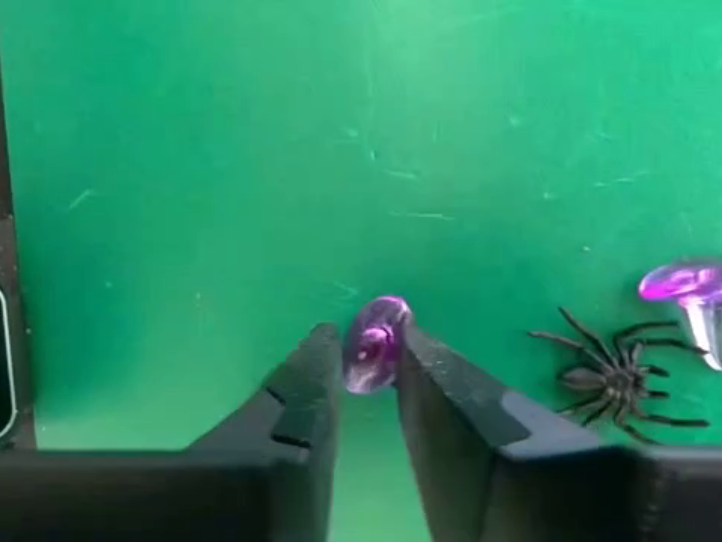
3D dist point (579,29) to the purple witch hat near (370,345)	8.1 centimeters.
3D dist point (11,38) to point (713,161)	18.2 centimeters.
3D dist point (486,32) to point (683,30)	3.9 centimeters.
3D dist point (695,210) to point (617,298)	2.3 centimeters.
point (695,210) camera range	10.1 centimeters.
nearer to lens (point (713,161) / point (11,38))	Point (713,161).
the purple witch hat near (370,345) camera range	10.9 centimeters.
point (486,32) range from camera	11.0 centimeters.
